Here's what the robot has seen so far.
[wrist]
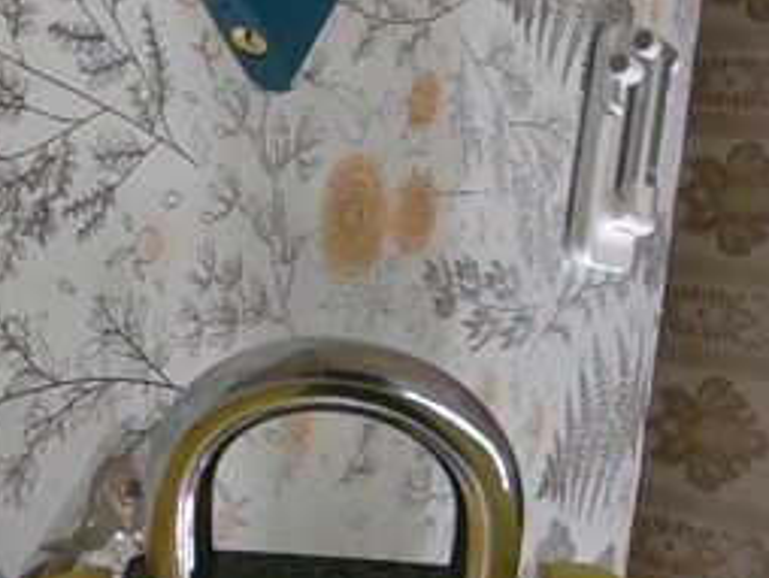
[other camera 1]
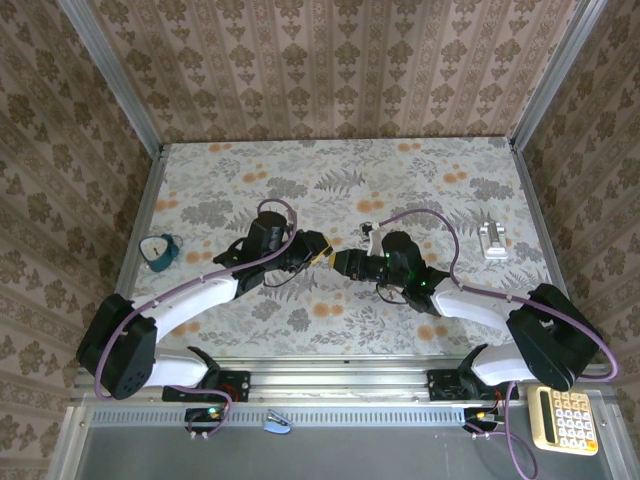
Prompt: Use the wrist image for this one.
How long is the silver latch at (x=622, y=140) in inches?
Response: around 4.4 inches

